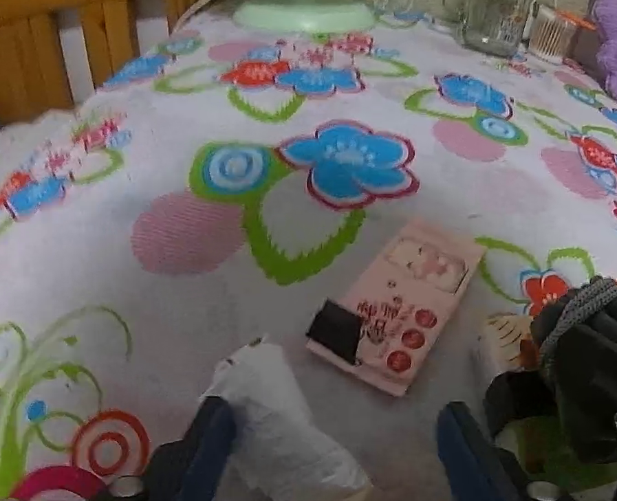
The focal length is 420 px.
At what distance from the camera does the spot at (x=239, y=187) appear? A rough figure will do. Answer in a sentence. The camera is separated from the spot at (x=239, y=187) by 22 centimeters.
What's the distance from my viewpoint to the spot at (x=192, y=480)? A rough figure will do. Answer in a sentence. The z-distance from the camera to the spot at (x=192, y=480) is 8 centimeters.
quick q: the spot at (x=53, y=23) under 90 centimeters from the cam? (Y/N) Y
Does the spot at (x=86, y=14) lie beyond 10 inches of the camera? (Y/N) Y
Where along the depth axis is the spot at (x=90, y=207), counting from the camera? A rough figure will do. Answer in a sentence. The spot at (x=90, y=207) is at a depth of 21 centimeters.
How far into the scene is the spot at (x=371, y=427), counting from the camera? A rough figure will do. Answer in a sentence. Along the camera's viewing axis, the spot at (x=371, y=427) is 13 centimeters out.
